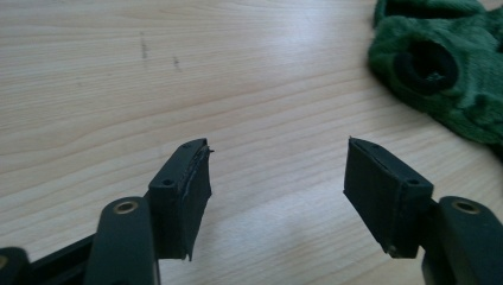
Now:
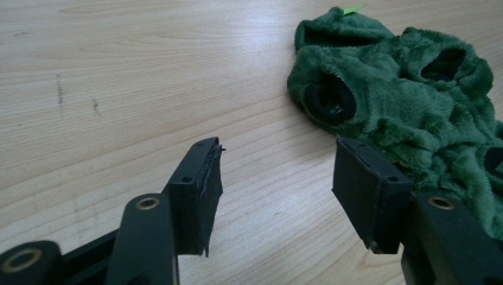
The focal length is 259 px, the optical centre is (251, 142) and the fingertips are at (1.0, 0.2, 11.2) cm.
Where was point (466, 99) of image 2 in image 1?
out of view
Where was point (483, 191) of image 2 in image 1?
out of view
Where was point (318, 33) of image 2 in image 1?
[401, 6]
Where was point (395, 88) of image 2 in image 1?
[501, 60]
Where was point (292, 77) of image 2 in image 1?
[375, 47]
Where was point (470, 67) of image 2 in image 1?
out of view
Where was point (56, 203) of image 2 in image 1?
[143, 148]
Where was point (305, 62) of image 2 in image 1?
[389, 32]
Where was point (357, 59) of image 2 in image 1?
[449, 32]
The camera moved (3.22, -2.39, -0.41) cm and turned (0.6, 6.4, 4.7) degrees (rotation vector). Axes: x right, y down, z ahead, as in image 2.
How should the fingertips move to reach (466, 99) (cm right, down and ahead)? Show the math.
Match in image 1: out of view, so can't triangulate
Estimated depth ≈ 21.1 cm
Right of the camera ≈ 17.8 cm
Down from the camera ≈ -3.6 cm
Offset = (right, down, depth) − fingertips = (17.8, -3.6, 21.1) − (1.0, 0.2, 11.2) = (16.8, -3.8, 9.9) cm
Is that point where the fingertips would close? no
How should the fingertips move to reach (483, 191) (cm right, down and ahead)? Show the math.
Match in image 1: out of view, so can't triangulate
Estimated depth ≈ 15.8 cm
Right of the camera = (x − centre x) × depth / focal length = (483 − 251) × 15.8 / 259 = 14.2 cm
Down from the camera = (y − centre y) × depth / focal length = (191 − 142) × 15.8 / 259 = 3.0 cm
Offset = (right, down, depth) − fingertips = (14.2, 3.0, 15.8) − (1.0, 0.2, 11.2) = (13.2, 2.8, 4.6) cm
Is that point where the fingertips would close? no
